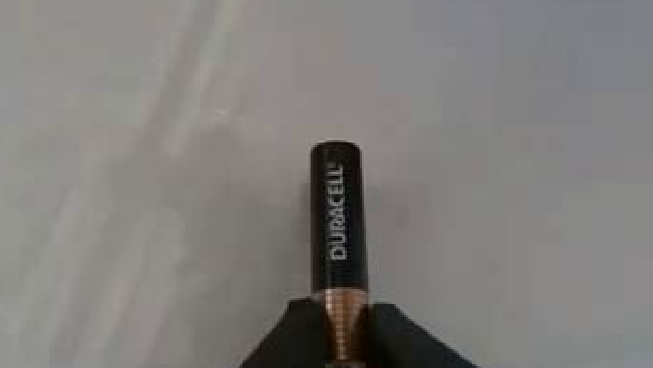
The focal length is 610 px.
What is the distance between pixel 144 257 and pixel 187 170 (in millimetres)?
21

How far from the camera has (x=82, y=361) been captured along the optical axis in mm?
106

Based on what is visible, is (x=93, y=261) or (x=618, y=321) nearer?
(x=93, y=261)

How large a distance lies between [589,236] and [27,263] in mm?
120

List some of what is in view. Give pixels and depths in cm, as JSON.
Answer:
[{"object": "single battery", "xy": [340, 231], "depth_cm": 10.5}]

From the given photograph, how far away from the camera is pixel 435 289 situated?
0.421 feet

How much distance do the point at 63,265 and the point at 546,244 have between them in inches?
4.03

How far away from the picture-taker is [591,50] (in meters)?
0.167

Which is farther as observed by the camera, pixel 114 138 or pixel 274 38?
pixel 274 38

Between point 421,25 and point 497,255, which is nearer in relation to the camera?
point 497,255

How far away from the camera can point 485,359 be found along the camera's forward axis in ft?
0.409

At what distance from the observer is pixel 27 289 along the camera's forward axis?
0.359 ft

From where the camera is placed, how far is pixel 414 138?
14.3 centimetres

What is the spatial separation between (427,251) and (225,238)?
4.3 centimetres

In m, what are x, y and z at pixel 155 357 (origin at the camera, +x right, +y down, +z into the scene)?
(-0.032, 0.032, 0.110)

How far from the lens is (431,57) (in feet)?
0.506

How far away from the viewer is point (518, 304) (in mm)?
131

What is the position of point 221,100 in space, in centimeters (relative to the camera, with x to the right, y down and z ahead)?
(-2.4, -1.8, 13.6)
